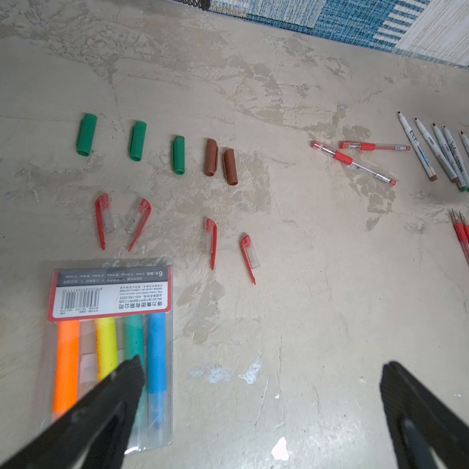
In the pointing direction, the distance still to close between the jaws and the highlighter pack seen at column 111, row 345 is 89mm.
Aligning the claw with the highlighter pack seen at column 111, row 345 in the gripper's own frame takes 124mm to the left and 89mm down.
